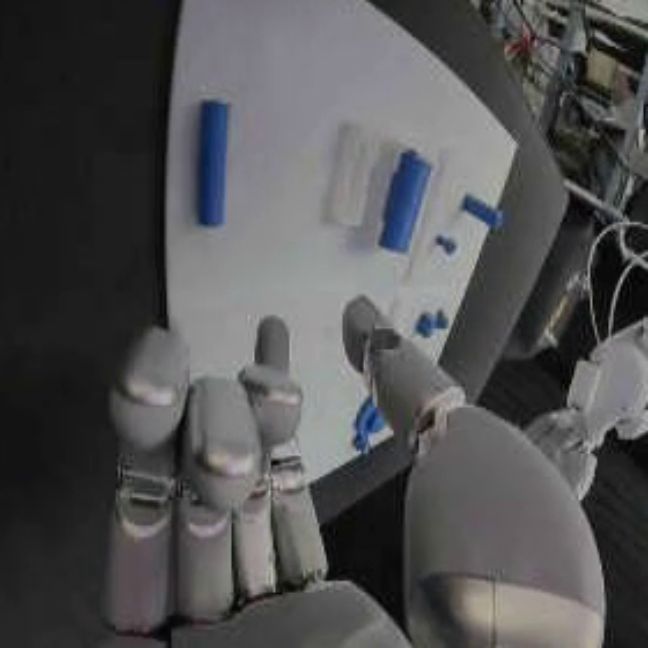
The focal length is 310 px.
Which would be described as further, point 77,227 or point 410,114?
point 410,114

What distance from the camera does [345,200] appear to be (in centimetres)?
21.5

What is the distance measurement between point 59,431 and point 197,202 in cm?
14.4

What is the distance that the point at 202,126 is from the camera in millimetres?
134

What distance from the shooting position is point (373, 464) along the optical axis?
0.499 m

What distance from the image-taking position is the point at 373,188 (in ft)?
0.767

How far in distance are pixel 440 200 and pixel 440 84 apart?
88 mm

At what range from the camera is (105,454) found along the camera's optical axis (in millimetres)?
179

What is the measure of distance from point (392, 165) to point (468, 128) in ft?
0.357

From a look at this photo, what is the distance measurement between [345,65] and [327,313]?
0.491 ft

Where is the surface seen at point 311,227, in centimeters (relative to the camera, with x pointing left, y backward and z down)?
(0.9, -21.5, -5.4)

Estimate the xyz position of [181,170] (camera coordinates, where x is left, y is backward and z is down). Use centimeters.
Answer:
(7.2, -14.7, -6.6)

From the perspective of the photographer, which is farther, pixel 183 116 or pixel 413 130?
pixel 413 130

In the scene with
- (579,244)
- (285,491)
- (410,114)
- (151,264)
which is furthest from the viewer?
(579,244)

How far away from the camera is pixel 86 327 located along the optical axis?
0.146 meters

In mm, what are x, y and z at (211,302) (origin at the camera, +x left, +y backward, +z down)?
(70, -189, -13)

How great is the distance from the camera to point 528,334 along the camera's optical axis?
1.261 m

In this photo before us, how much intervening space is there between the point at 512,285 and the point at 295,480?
61.2 cm

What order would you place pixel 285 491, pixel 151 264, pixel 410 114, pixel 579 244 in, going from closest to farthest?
pixel 285 491, pixel 151 264, pixel 410 114, pixel 579 244

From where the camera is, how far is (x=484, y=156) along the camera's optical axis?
12.09 inches

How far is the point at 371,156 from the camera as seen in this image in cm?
21.8

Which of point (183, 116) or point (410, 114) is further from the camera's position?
point (410, 114)

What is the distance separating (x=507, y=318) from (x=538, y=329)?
2.692ft
